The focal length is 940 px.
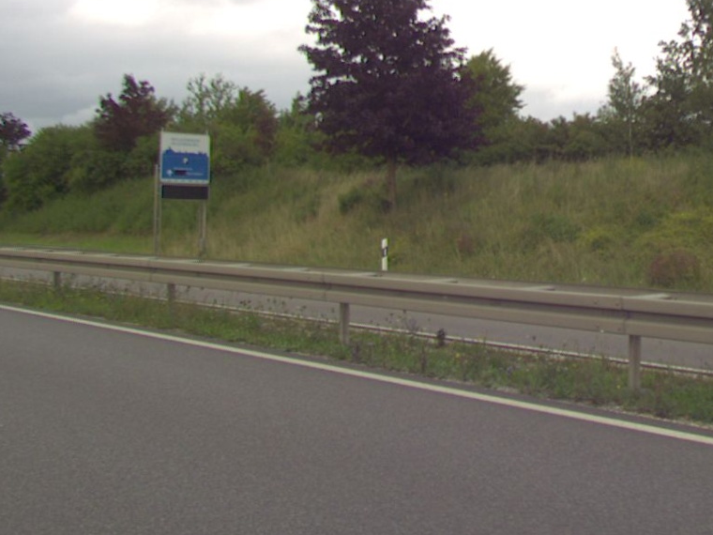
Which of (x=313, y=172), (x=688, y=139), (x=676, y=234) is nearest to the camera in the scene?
(x=676, y=234)

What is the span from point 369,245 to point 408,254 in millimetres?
3253

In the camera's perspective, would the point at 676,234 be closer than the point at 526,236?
Yes

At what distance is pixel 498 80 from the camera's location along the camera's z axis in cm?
4403

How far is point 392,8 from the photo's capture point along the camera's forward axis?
34.7 metres

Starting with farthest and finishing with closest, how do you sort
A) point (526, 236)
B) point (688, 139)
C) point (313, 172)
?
point (313, 172) → point (688, 139) → point (526, 236)

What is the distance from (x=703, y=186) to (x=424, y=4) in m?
13.0

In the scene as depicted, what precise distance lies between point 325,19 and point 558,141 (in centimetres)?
1015

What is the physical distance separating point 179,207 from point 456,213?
84.2ft

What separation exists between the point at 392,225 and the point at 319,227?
6.11 metres

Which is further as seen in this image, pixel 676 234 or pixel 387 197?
pixel 387 197

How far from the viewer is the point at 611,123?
34754 mm

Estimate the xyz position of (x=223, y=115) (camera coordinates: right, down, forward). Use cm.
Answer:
(-947, -1094, 7145)

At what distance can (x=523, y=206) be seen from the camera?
96.3 feet

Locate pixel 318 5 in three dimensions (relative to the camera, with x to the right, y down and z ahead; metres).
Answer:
(-1.35, -9.32, 34.46)

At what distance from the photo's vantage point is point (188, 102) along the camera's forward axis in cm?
7585

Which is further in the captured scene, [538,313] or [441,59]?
[441,59]

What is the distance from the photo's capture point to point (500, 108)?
44342mm

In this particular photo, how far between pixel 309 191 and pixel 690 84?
68.6ft

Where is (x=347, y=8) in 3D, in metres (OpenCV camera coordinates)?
(-0.30, -9.32, 34.77)

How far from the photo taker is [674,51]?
33.4 meters

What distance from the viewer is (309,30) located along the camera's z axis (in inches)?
1391

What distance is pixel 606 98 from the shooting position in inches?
1341
